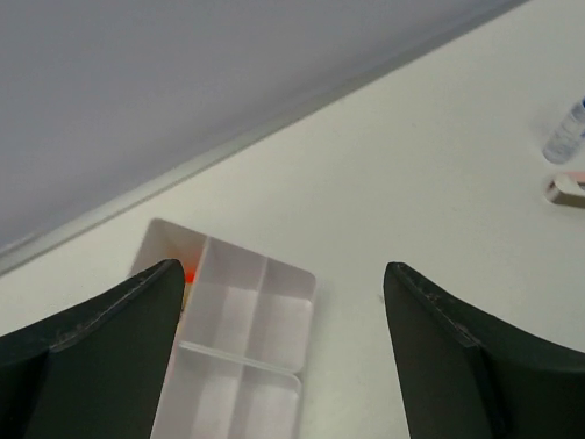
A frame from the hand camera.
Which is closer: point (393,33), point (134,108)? point (134,108)
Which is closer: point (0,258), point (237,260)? point (237,260)
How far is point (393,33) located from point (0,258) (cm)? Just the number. 57.9
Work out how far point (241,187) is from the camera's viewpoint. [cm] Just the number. 55.5
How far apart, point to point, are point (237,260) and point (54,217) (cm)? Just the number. 26.2
